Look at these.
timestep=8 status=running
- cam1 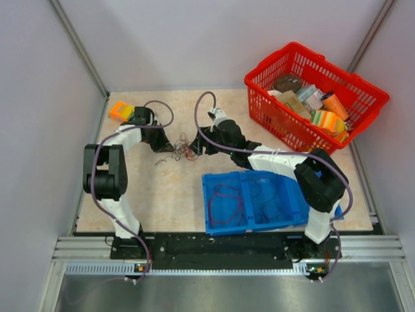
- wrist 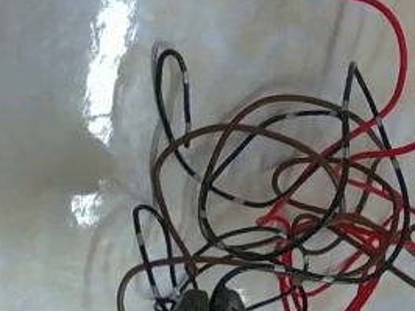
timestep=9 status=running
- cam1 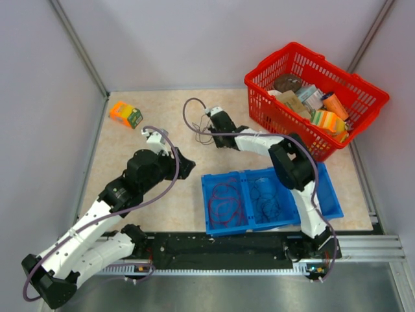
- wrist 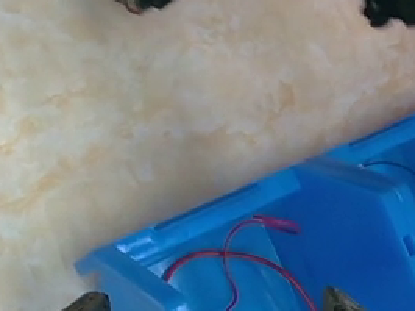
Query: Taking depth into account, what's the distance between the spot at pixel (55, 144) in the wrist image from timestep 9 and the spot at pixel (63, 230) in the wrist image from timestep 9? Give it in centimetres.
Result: about 5.3 cm
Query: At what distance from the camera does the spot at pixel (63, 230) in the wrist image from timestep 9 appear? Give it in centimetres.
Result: about 35.5 cm
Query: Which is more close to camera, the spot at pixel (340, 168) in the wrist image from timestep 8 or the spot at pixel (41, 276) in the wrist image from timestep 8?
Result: the spot at pixel (41, 276) in the wrist image from timestep 8
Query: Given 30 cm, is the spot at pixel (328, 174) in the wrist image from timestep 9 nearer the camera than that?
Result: no
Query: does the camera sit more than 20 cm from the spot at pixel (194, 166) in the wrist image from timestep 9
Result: yes
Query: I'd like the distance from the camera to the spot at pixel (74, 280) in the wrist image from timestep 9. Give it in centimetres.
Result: about 34.9 cm
